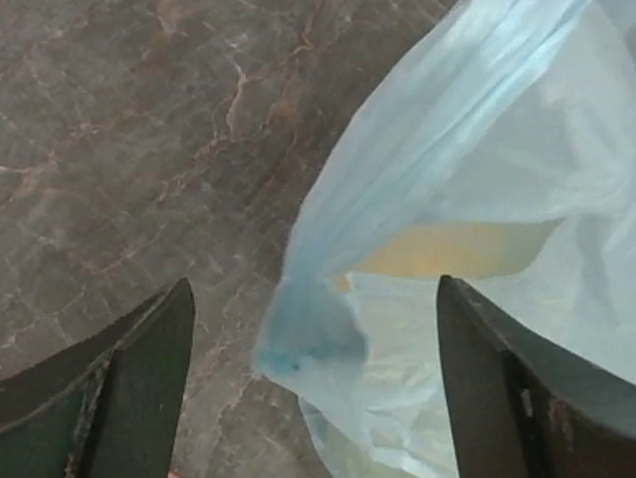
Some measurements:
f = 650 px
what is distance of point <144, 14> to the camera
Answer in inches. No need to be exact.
14 in.
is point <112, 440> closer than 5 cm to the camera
No.
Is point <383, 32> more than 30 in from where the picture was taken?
No.
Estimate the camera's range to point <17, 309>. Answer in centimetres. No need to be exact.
31 cm.
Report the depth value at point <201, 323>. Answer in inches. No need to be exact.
13 in.
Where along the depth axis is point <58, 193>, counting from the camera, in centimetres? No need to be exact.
33 cm.
